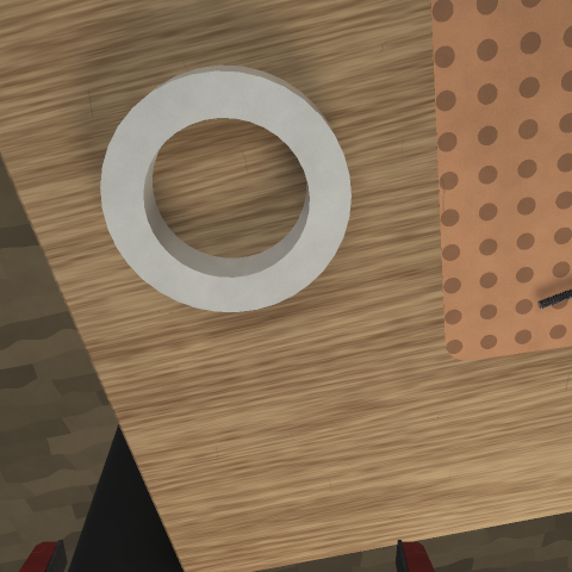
fingertip-to-roll of tape seen at <188, 263> distance (inches)	8
the spot at pixel <343, 269> forward distance from tips along the gripper's axis (inches)	8
shift to point the gripper at the spot at pixel <451, 168> (inches; positive means right and down)	(4, -1)
distance camera to the spot at pixel <451, 168> (inches)	12
the spot at pixel <343, 269> left or right of hand	right
